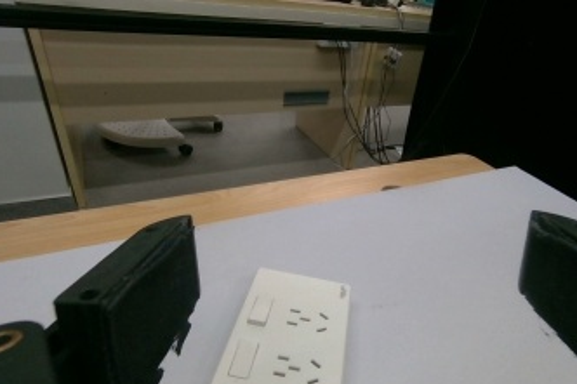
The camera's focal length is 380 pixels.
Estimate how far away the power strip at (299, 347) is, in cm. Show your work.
Real size: about 8.4 cm
Edges: (228, 341), (344, 352)
Size in pixels = sqrt((344 - 228)^2 + (352 - 341)^2) = 117 px
Distance = focal length * real size / size in pixels = 380 * 8.4 / 117 = 27.3 cm
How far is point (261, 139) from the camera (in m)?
2.101
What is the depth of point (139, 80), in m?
1.265
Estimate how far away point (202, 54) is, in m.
1.307
